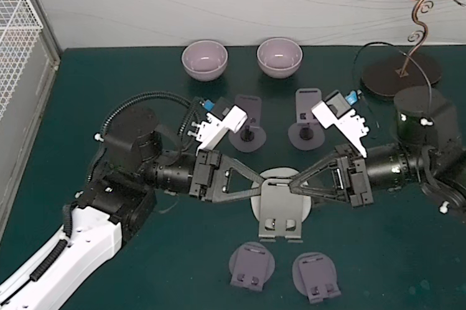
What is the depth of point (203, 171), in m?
0.600
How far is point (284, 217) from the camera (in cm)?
62.6
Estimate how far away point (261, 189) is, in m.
0.620
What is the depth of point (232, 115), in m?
0.651
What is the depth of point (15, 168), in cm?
106.8
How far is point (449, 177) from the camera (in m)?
0.541
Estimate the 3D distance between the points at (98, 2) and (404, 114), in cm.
85.5
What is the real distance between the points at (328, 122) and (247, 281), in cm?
40.3
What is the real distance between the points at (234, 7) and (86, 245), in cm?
76.3
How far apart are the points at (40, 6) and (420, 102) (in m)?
0.964
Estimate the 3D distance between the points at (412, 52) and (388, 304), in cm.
58.3
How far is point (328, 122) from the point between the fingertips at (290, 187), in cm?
10.5
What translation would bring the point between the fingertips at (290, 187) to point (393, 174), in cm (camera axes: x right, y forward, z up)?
13.1, -3.6, 2.4
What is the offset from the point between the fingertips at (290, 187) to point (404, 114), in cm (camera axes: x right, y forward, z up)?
13.3, -7.2, 10.3
